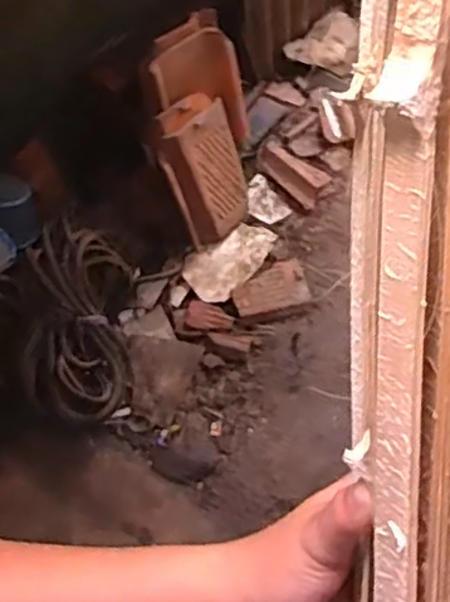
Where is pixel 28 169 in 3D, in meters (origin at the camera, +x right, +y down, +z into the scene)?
(-0.411, -0.277, 1.562)

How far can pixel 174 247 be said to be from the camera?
5.849ft

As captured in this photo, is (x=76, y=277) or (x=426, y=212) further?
(x=76, y=277)

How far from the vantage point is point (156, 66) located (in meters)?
1.560

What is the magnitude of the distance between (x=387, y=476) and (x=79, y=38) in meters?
1.489

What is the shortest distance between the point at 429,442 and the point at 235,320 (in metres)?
1.473

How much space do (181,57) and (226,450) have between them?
84.9cm

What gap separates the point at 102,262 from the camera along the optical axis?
162.3cm

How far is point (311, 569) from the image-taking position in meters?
0.382

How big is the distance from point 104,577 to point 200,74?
4.479 feet

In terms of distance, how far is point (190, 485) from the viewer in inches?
63.40

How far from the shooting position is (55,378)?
158.6cm

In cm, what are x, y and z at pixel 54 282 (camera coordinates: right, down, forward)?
(-35.3, -4.0, 156.7)

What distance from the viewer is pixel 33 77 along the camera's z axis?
61.99 inches

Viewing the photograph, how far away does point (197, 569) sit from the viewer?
1.369 ft

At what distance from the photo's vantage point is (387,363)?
0.261 metres

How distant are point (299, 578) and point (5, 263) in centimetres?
121.8

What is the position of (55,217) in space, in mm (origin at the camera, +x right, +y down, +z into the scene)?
(-359, -180, 1593)

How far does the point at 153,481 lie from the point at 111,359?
10.72 inches
